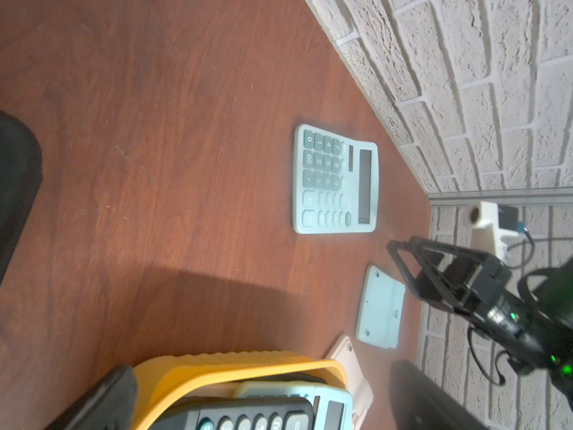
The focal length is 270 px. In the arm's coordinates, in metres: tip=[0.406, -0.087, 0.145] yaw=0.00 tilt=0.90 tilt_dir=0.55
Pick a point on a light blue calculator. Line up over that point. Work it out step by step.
Light blue calculator: at (330, 400)
Going straight down, the gripper lands at: (122, 290)
Error right in the image ≈ 0.143 m
Error up in the image ≈ -0.109 m
Image right, in the arm's axes = (cos(yaw), sin(yaw)) = (cos(0.00), sin(0.00)) = (1.000, 0.000)
Image up, in the arm's axes = (-sin(yaw), cos(yaw)) = (0.000, 1.000)
Move = error right · image right + error up · image up = 0.143 · (1.000, 0.000) + (-0.109) · (0.000, 1.000) = (0.143, -0.109) m
New position = tip + move = (0.406, -0.087) + (0.143, -0.109) = (0.549, -0.196) m
Length of the move = √(0.143² + (-0.109)²) = 0.180 m
Already lined up (within 0.02 m)? 0.180 ≥ 0.02, so no
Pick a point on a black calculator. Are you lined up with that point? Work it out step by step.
Black calculator: at (205, 424)
Going straight down, the gripper lands at: (122, 290)
Error right in the image ≈ 0.024 m
Error up in the image ≈ -0.071 m
Image right, in the arm's axes = (cos(yaw), sin(yaw)) = (cos(0.00), sin(0.00)) = (1.000, 0.000)
Image up, in the arm's axes = (-sin(yaw), cos(yaw)) = (0.000, 1.000)
Move = error right · image right + error up · image up = 0.024 · (1.000, 0.000) + (-0.071) · (0.000, 1.000) = (0.024, -0.071) m
New position = tip + move = (0.406, -0.087) + (0.024, -0.071) = (0.430, -0.158) m
Length of the move = √(0.024² + (-0.071)²) = 0.075 m
Lined up (within 0.02 m)? 0.075 ≥ 0.02, so no
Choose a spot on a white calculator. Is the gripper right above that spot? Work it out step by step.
White calculator: at (335, 177)
Going straight down, the gripper lands at: (122, 290)
Error right in the image ≈ 0.255 m
Error up in the image ≈ 0.089 m
Image right, in the arm's axes = (cos(yaw), sin(yaw)) = (cos(0.00), sin(0.00)) = (1.000, 0.000)
Image up, in the arm's axes = (-sin(yaw), cos(yaw)) = (0.000, 1.000)
Move = error right · image right + error up · image up = 0.255 · (1.000, 0.000) + 0.089 · (0.000, 1.000) = (0.255, 0.089) m
New position = tip + move = (0.406, -0.087) + (0.255, 0.089) = (0.661, 0.002) m
Length of the move = √(0.255² + 0.089²) = 0.270 m
Lined up (within 0.02 m)? 0.270 ≥ 0.02, so no
